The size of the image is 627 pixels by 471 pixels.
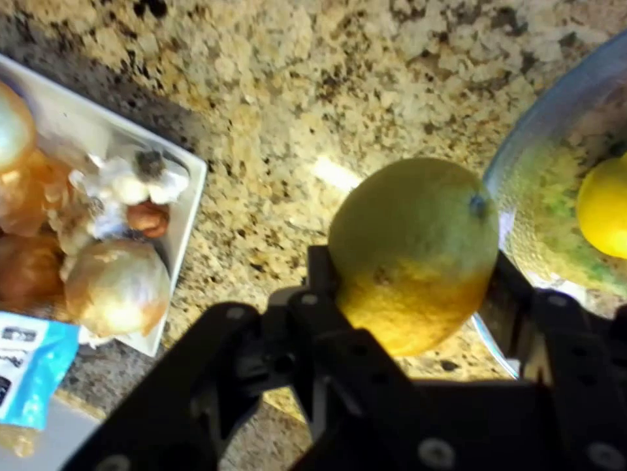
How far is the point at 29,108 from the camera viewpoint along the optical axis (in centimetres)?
42.9

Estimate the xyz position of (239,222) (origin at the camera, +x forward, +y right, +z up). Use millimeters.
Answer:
(445, -69, 12)

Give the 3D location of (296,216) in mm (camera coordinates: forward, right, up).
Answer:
(424, -15, 16)

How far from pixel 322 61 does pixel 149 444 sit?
314 mm

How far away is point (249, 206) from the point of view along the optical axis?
432 millimetres

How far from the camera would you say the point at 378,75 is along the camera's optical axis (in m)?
0.341

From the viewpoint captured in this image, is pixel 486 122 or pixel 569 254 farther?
pixel 569 254

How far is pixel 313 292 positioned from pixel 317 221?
11.48 inches

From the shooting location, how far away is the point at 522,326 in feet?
0.448

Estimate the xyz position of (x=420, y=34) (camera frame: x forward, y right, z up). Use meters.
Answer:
(0.320, 0.071, 0.134)

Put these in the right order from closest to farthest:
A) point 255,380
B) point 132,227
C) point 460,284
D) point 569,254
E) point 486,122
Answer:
point 255,380 → point 460,284 → point 486,122 → point 569,254 → point 132,227

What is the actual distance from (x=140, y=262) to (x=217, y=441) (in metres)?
0.343

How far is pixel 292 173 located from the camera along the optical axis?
402 millimetres

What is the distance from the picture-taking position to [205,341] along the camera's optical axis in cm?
10.6

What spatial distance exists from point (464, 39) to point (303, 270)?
0.786 ft

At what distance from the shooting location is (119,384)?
522 millimetres

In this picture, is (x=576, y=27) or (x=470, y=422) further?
(x=576, y=27)

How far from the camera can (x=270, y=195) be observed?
0.420 meters

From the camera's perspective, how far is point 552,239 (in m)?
0.365

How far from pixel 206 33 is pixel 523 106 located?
0.235m

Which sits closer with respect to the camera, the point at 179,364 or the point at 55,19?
the point at 179,364

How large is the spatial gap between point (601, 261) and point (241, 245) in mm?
303

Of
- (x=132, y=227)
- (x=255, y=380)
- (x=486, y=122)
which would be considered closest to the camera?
(x=255, y=380)
